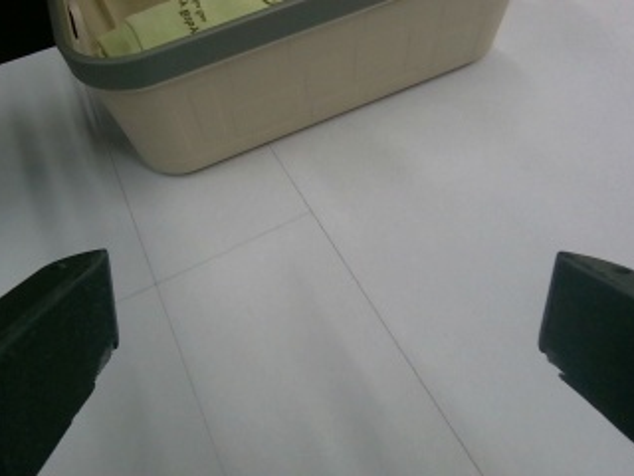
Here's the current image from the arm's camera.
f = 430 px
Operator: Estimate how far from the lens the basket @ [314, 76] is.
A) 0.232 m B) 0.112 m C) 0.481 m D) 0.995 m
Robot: A
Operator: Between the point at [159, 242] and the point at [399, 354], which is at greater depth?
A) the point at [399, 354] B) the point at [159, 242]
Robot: B
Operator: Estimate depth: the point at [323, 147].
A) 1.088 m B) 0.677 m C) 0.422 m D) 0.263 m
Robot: D
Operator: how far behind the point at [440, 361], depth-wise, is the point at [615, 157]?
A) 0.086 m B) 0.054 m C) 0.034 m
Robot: B
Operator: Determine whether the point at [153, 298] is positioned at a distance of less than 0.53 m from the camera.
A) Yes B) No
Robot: A
